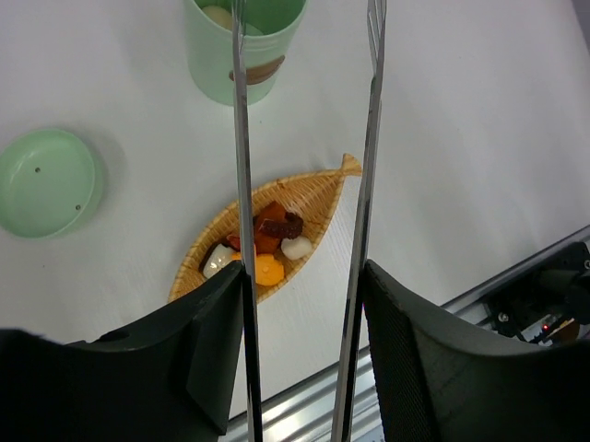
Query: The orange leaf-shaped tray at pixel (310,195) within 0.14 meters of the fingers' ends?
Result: no
